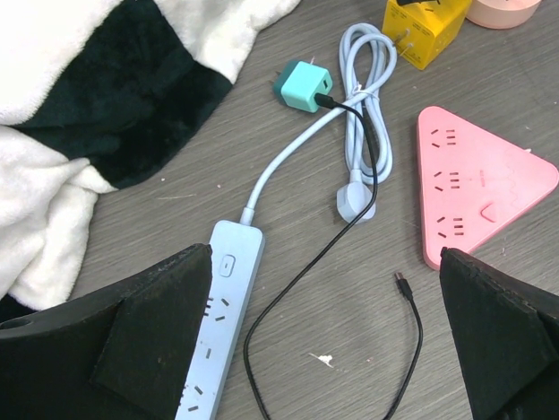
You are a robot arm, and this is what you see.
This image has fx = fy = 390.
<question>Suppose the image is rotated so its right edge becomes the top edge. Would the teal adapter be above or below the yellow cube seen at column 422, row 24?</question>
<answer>Below</answer>
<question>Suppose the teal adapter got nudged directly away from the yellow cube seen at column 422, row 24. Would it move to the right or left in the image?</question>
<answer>Left</answer>
